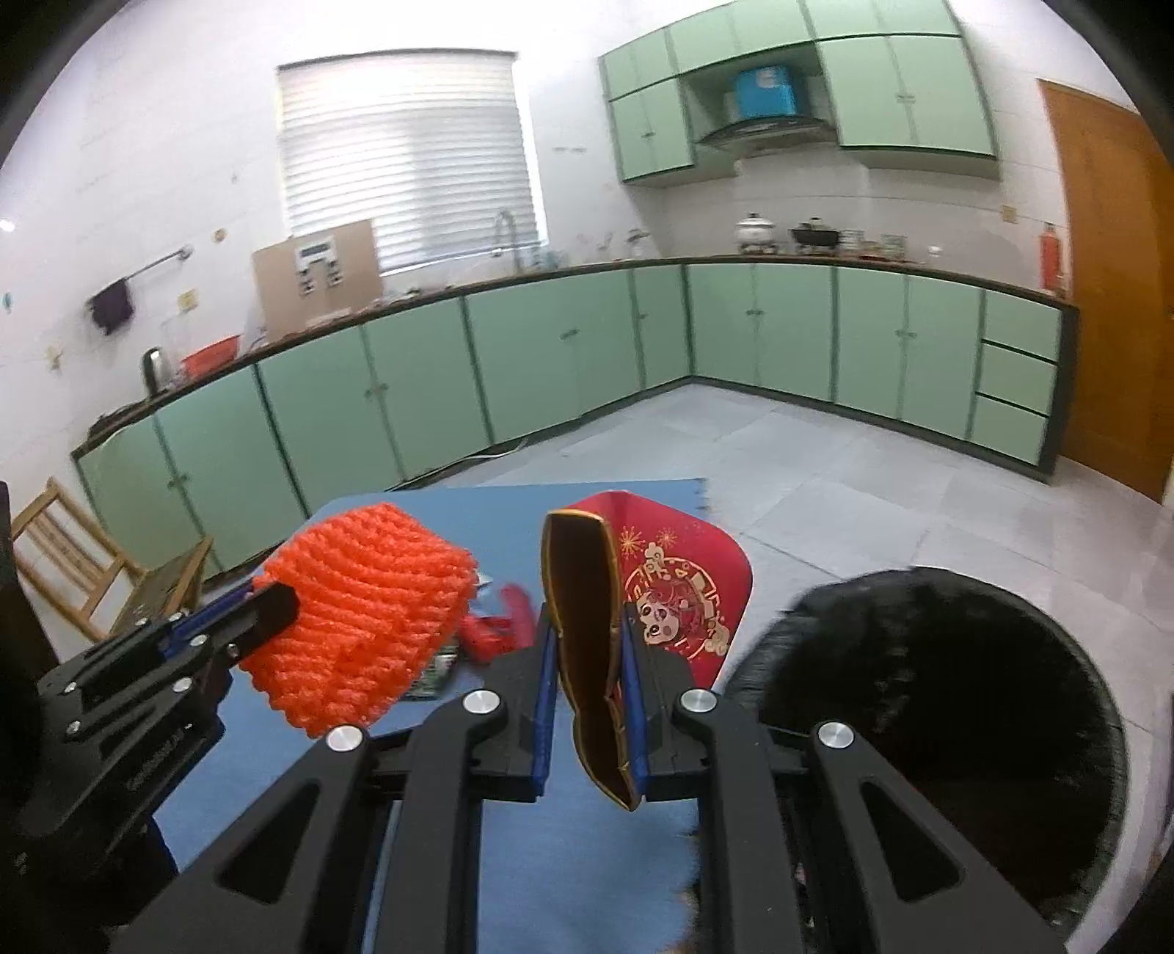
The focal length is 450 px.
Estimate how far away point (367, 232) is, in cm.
152.1
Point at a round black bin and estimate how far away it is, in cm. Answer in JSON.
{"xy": [931, 641], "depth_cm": 29.2}
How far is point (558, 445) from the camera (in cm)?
208.6
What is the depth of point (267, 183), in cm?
132.2
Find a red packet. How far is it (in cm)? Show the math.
Pixel: (687, 577)
Endpoints: (638, 496), (726, 653)
Size in pixels = sqrt((726 - 638)**2 + (653 - 496)**2) = 180 px
True size ~ 6.6 cm
Depth = focal length * true size / size in pixels = 450 * 6.6 / 180 = 16.5 cm
